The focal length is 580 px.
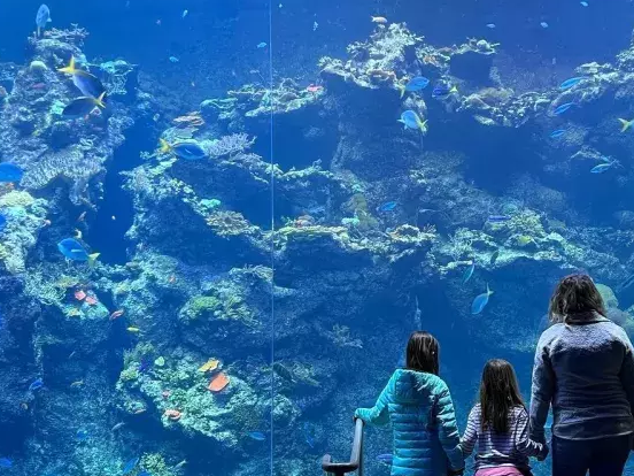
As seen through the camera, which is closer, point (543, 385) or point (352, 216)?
point (543, 385)

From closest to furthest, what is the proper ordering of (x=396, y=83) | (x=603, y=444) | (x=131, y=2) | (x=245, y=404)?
(x=603, y=444)
(x=245, y=404)
(x=396, y=83)
(x=131, y=2)

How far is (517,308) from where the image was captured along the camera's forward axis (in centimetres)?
1300

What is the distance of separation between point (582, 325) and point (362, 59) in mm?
12457

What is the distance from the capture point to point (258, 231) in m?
13.0

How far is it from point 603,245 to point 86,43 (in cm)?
2011

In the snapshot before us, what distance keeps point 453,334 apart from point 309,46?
10.6 metres

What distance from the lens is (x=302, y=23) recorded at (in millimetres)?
19421

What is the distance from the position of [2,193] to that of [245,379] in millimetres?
7123

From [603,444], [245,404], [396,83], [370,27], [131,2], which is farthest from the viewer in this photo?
[131,2]

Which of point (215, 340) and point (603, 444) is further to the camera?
point (215, 340)

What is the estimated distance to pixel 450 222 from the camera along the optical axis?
13.2 m

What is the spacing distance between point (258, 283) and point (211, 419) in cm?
291

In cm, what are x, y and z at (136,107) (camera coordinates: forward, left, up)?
(1955, 581, 421)

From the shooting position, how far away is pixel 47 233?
13527 millimetres

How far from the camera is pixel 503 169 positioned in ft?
48.4

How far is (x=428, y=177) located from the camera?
44.2ft

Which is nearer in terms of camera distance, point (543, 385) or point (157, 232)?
point (543, 385)

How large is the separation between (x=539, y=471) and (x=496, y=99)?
28.5 feet

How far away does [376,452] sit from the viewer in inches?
453

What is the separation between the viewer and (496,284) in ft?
42.5

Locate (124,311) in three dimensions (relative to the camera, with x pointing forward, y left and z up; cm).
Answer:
(1317, 422, -163)

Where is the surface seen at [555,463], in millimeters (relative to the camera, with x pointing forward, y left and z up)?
(2395, -1029, -974)
